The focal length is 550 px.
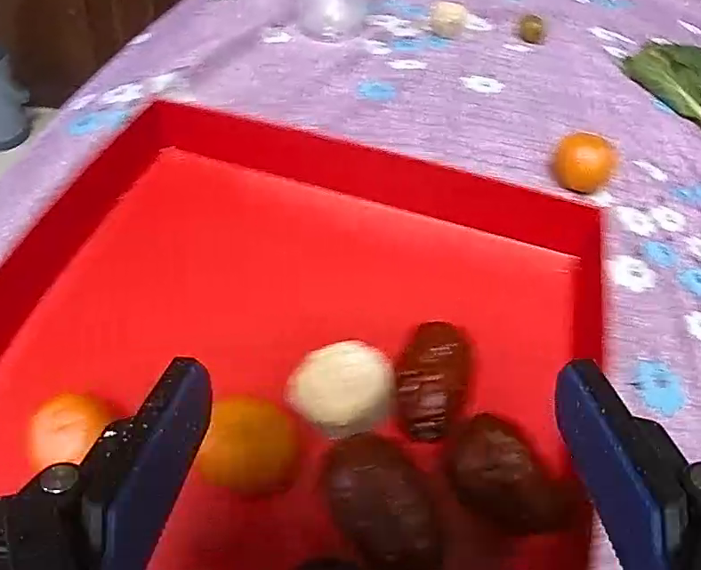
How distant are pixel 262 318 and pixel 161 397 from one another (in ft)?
0.404

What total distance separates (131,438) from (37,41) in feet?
5.462

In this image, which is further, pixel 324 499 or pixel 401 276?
pixel 401 276

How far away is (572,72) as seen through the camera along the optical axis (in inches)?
14.62

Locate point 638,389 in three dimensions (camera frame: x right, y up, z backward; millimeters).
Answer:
(122, -48, -210)

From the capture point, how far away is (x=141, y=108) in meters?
0.251

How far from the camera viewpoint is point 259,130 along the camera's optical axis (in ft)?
0.839

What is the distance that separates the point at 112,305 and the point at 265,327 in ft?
0.223

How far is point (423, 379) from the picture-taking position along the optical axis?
18.7 centimetres

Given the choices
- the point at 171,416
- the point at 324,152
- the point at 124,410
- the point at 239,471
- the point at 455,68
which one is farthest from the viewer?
the point at 455,68

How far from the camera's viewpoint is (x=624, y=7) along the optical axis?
0.483 meters

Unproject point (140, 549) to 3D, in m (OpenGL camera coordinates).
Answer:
(-0.034, -0.043, -0.076)

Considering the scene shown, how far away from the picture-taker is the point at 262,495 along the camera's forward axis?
0.569 feet

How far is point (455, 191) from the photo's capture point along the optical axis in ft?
0.811

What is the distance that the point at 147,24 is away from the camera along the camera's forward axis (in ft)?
4.411

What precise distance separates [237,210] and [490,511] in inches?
6.91

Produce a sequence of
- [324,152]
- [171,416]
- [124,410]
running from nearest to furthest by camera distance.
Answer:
[171,416] → [124,410] → [324,152]

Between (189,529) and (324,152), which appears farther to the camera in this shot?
(324,152)

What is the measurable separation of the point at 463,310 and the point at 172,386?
0.152m

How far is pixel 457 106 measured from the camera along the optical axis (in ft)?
1.074

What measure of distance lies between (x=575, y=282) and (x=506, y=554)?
132mm

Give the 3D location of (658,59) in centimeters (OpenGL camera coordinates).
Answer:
(25.2, 17.9, -36.8)

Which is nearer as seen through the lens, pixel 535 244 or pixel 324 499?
pixel 324 499
